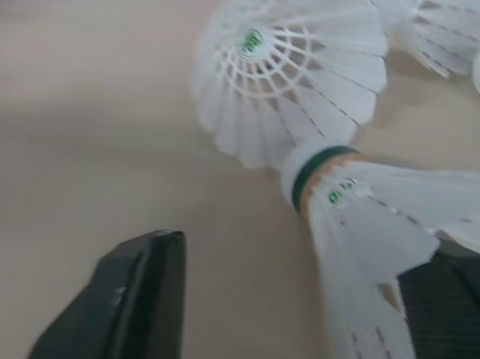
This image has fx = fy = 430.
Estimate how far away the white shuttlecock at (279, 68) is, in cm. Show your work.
Real span ≈ 7.5 cm
Edges: (194, 99), (382, 32)
Span in the image = √((382 − 194)² + (99 − 32)²) = 200 px
Depth = focal length × real span / span in the image = 430 × 7.5 / 200 = 16.1 cm
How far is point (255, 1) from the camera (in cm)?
16.3
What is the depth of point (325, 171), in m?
0.13
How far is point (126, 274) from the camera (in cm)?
7.0
